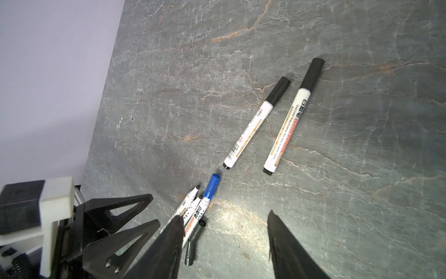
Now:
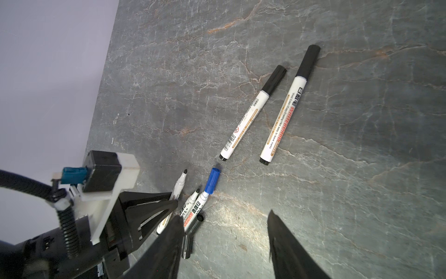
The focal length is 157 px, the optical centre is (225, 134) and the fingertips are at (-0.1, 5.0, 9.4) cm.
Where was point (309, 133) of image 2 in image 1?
[312, 145]
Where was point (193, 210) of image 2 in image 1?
[195, 215]
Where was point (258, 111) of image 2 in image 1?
[262, 121]
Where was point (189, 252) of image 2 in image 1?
[192, 259]
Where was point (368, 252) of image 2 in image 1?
[371, 265]
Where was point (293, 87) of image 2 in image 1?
[297, 99]
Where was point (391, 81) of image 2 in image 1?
[395, 96]
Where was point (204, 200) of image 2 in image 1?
[205, 205]
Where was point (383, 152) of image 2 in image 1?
[387, 166]
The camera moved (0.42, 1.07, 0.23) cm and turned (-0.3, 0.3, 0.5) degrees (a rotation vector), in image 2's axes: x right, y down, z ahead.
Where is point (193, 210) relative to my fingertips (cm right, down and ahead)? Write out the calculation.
Match in image 1: (195, 215)
Lens distortion: small
Without the rotation = (195, 215) rotated by (0.3, -0.3, -0.5) degrees = (195, 214)
Parallax in y = 214 - 210 = 4 px, too small to triangulate
Depth ≈ 24.0 cm
Right of the camera ≈ -5.0 cm
Down from the camera ≈ 10.9 cm
From the fingertips = (right, down, depth) - fingertips = (-5.0, 10.9, 24.0) - (-0.1, 5.0, 9.4) = (-4.9, 5.9, 14.6) cm
Between the fingers? no
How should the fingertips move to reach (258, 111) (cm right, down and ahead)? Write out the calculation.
Match in image 1: (262, 121)
Lens distortion: small
Without the rotation = (262, 121) rotated by (0.3, -0.3, -0.5) degrees = (261, 120)
Parallax in y = 120 - 111 = 9 px, too small to triangulate
Depth ≈ 20.2 cm
Right of the camera ≈ 4.3 cm
Down from the camera ≈ -2.8 cm
From the fingertips = (right, down, depth) - fingertips = (4.3, -2.8, 20.2) - (-0.1, 5.0, 9.4) = (4.4, -7.8, 10.8) cm
Between the fingers? no
